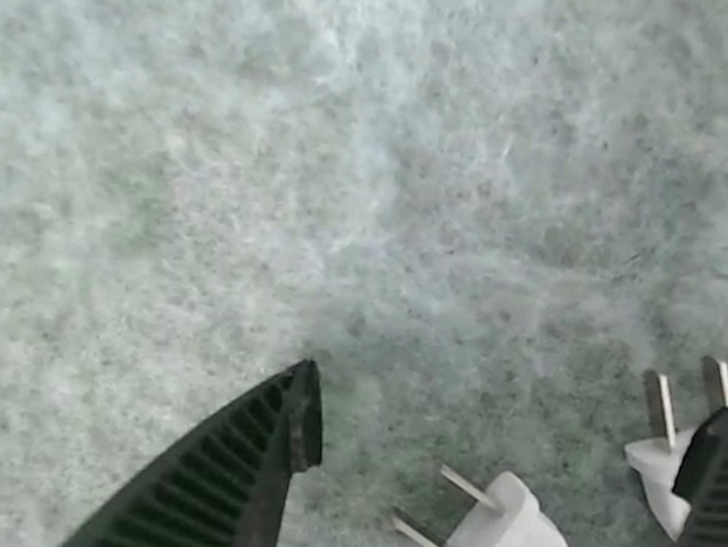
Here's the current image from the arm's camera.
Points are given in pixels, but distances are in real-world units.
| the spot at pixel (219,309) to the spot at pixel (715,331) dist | 9.7 cm |
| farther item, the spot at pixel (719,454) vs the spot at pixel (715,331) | The spot at pixel (715,331) |
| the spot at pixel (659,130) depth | 13.0 cm |
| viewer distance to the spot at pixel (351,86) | 12.1 cm |
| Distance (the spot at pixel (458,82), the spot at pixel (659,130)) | 4.0 cm |
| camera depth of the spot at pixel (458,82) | 12.4 cm |
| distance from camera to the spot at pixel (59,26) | 11.3 cm |
